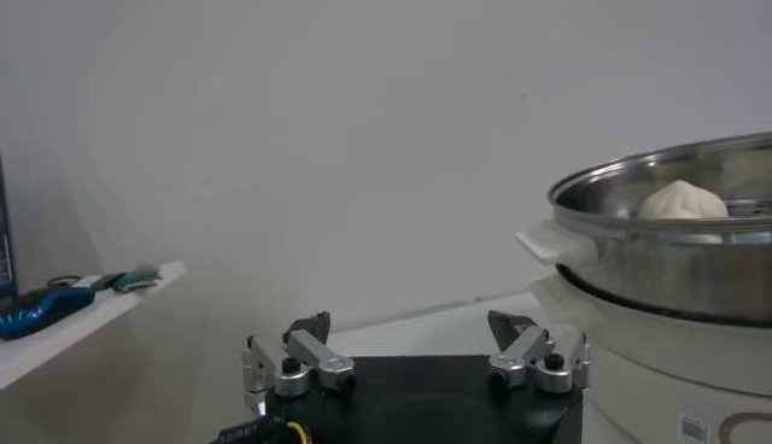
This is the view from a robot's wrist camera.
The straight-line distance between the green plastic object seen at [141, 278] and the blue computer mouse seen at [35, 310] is 107 millimetres.
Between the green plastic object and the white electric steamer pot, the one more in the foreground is the white electric steamer pot.
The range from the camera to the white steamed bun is 394 millimetres.
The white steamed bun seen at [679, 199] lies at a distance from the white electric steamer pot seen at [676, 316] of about 178 millimetres.
